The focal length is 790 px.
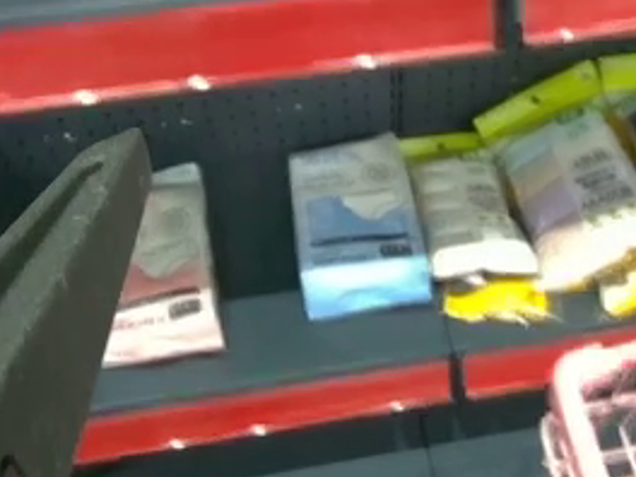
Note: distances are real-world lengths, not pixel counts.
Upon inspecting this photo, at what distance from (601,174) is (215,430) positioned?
0.425 meters

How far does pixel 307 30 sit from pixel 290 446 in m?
0.791

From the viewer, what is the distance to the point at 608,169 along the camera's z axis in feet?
2.416

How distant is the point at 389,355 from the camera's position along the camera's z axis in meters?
0.721

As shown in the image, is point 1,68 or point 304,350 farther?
point 304,350

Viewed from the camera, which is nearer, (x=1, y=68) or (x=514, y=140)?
(x=1, y=68)

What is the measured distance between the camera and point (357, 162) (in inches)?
31.39

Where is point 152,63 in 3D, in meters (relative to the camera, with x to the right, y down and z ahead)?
(-0.079, -0.085, 0.390)

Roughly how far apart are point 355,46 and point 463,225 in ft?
1.272

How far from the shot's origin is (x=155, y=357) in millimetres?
730

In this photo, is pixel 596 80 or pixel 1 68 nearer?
pixel 1 68

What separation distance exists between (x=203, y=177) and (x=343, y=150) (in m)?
0.152

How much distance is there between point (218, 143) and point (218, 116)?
0.032m

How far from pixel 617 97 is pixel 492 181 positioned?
15.6cm

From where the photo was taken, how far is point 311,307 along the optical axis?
0.738 metres

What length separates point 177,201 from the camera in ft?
2.610

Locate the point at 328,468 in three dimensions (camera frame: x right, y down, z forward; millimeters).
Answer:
(17, 299, 1070)

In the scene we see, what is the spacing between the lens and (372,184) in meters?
0.780

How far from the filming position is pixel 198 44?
387 mm

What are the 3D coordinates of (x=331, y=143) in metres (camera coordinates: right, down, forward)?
(0.015, -0.102, 0.849)

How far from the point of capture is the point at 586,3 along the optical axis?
391mm
